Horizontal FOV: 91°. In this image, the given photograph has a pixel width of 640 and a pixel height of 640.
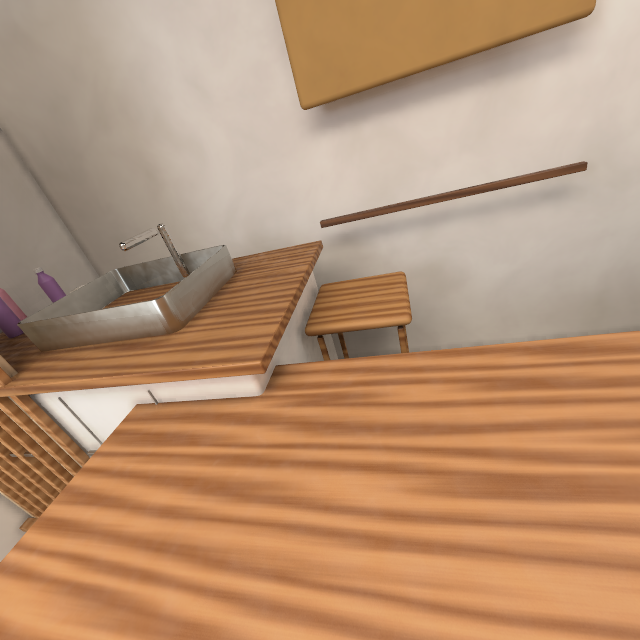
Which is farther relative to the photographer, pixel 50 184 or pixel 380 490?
pixel 50 184

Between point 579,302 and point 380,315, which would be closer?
point 380,315

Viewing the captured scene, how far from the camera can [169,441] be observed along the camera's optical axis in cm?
72.0

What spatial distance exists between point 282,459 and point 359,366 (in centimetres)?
28.7

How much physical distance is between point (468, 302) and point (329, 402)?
50.69 inches

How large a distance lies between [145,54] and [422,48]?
1.14 m

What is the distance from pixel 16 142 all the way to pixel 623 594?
8.553 ft

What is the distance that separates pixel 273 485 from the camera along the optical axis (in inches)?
21.93

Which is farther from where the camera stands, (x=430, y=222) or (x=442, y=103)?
(x=430, y=222)

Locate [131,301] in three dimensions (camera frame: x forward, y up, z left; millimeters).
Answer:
(1266, 75, 766)

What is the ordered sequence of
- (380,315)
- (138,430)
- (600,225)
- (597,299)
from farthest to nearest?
(597,299) > (600,225) > (380,315) > (138,430)

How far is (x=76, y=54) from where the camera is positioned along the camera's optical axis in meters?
1.36

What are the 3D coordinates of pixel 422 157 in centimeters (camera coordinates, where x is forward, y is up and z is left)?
(135.5, 70.7, -44.6)

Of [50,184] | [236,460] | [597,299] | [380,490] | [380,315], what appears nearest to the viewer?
[380,490]

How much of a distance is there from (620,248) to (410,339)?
1.04m

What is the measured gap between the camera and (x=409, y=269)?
163.6cm

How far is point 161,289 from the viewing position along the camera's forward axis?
1302 millimetres

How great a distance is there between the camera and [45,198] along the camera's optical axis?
1.76 m

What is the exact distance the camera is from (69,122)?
5.000 ft

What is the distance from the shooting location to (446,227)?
1.49 metres

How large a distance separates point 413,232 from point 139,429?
4.513 feet

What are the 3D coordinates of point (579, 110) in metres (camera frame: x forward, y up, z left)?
(1.187, 0.798, -0.989)

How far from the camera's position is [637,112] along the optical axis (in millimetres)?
1163
